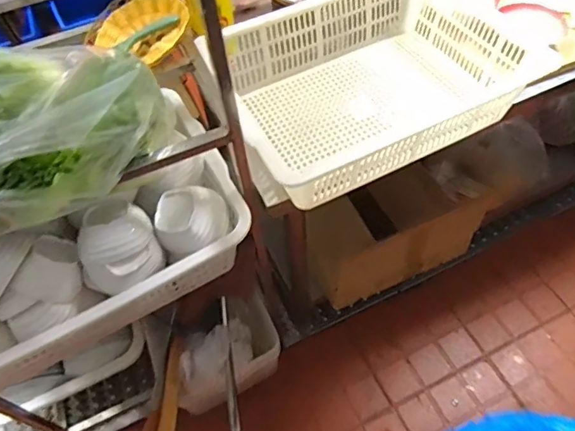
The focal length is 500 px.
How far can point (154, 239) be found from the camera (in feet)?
2.412

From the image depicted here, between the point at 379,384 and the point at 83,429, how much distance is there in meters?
0.726

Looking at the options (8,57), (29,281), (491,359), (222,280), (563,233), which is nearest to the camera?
(8,57)

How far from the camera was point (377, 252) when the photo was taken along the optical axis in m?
1.136

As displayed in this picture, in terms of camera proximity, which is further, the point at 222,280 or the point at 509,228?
the point at 509,228

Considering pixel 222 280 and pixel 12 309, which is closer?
pixel 12 309

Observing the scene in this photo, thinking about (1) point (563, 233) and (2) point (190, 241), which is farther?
(1) point (563, 233)

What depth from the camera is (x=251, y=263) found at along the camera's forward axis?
0.927m

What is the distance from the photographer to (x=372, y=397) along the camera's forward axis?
4.425 feet

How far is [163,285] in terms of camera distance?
29.01 inches

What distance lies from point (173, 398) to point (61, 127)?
73.6 cm

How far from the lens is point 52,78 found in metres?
0.591

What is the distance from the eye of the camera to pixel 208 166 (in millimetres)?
843

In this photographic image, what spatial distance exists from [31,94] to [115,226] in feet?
0.684

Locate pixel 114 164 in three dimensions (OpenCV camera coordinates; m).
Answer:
(-0.199, -0.060, 0.563)

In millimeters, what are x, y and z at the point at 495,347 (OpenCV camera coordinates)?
(542, 334, 1378)

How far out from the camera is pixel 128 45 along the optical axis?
760 millimetres

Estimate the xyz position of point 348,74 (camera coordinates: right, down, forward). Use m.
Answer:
(0.117, -0.273, 0.930)

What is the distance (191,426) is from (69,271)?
735mm

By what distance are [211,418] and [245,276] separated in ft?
1.773

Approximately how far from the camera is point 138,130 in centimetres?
58.2

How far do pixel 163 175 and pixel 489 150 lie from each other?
0.888 metres

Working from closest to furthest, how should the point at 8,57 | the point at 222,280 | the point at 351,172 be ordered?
the point at 8,57, the point at 351,172, the point at 222,280
